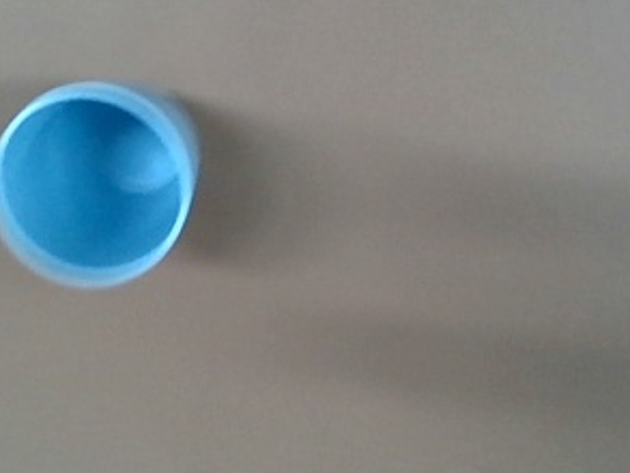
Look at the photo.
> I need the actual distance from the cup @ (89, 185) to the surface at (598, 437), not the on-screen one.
Measured point to point, the cup @ (89, 185) and the surface at (598, 437) are 30.9 cm apart.
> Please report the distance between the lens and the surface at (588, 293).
The surface at (588, 293) is at a depth of 45.0 cm.
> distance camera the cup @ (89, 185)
The depth of the cup @ (89, 185) is 40.4 cm.
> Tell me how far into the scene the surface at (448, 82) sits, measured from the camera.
The surface at (448, 82) appears at a camera distance of 41.8 cm.
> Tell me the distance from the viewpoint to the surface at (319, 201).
From the viewpoint of this photo, the surface at (319, 201) is 43.4 cm away.
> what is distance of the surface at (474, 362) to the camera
From the look of it, the surface at (474, 362) is 46.0 cm from the camera.
